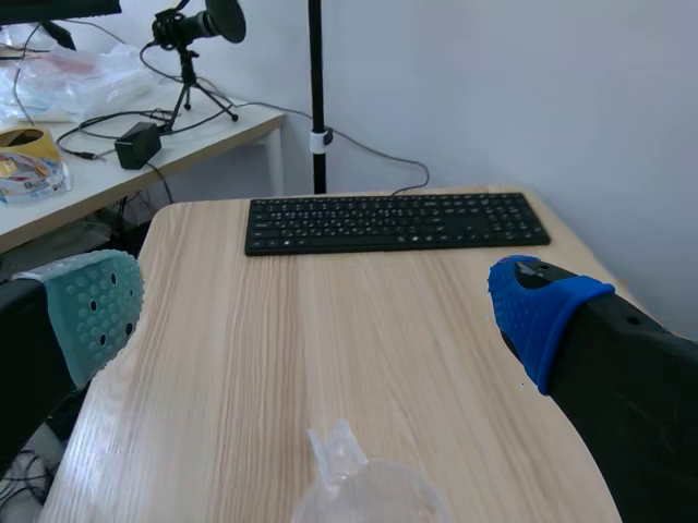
The 3D distance between the surface at (548, 23) and the black keyboard located at (393, 221) comes to 0.343 m.
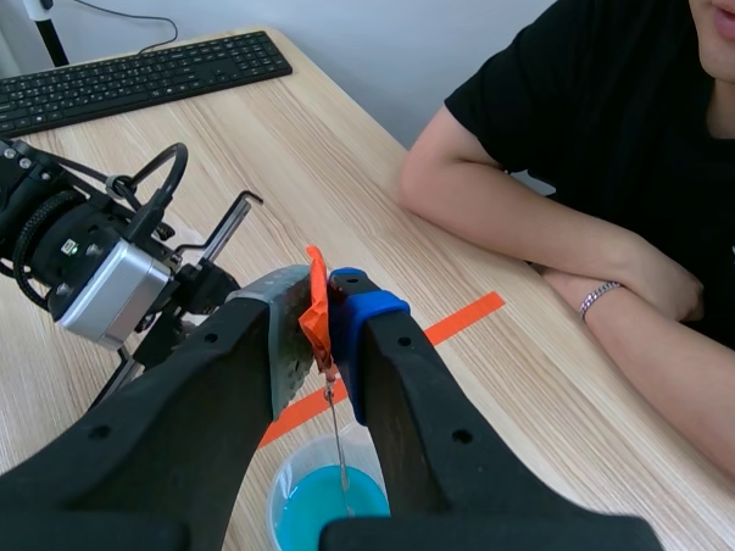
The 3D distance between the surface at (68, 333) and the surface at (720, 494) comes to 0.610 m.
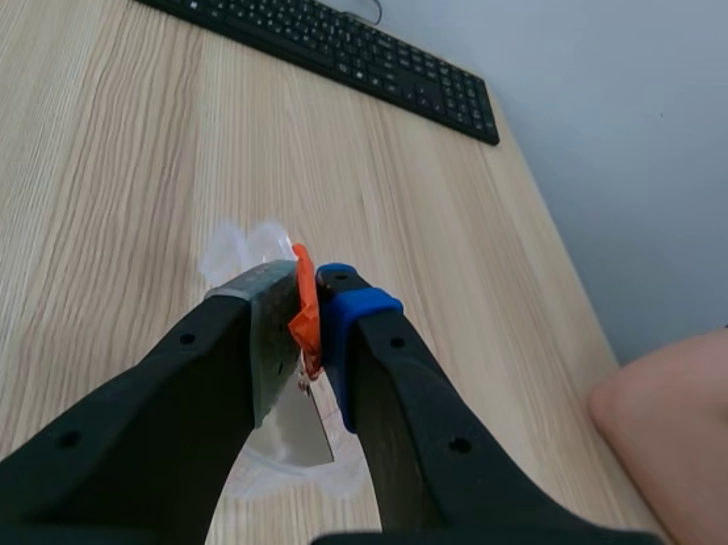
The 3D distance between the surface at (174, 78) and the surface at (532, 255) comes to 0.368 m.
